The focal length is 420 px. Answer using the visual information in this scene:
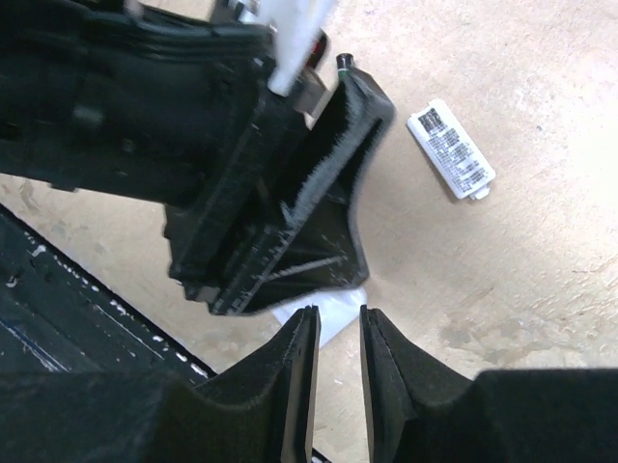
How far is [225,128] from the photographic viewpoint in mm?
128

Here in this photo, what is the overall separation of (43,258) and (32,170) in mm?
222

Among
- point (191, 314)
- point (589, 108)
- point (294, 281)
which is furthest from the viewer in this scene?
point (191, 314)

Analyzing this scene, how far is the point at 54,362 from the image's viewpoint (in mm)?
299

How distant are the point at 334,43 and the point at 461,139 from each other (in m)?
0.096

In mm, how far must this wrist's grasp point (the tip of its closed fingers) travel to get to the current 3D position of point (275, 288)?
40

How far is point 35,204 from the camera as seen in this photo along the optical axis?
0.314 metres

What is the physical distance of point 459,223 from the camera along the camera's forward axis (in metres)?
0.228

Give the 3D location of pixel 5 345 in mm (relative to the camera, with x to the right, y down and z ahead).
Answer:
(-212, 80, 309)

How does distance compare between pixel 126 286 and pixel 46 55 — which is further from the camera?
pixel 126 286

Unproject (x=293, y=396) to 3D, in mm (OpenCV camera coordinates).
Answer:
(-3, 37, 92)

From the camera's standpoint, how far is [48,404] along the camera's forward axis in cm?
3.4

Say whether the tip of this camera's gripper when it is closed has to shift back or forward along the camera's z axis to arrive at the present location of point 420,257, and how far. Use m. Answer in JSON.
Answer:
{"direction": "forward", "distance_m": 0.086}

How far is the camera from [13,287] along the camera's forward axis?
31.4cm

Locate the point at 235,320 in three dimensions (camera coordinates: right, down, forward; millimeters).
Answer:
(-46, 56, 266)

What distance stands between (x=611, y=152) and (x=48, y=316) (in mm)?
367

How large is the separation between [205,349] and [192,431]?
0.241m

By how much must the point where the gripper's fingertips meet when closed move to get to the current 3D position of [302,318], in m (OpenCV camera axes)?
(-0.013, -0.002, -0.022)

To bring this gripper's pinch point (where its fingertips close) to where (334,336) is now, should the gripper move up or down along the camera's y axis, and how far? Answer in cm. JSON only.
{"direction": "down", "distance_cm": 3.4}

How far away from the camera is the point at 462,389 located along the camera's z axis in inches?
2.74

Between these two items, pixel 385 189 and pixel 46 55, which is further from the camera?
pixel 385 189

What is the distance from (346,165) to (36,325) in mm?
279

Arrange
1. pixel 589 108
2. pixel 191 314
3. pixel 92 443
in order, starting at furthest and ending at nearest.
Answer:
1. pixel 191 314
2. pixel 589 108
3. pixel 92 443

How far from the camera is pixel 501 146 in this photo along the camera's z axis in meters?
0.223

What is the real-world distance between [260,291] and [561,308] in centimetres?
16.0

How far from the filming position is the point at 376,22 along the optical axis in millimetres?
245

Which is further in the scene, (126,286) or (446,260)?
(126,286)
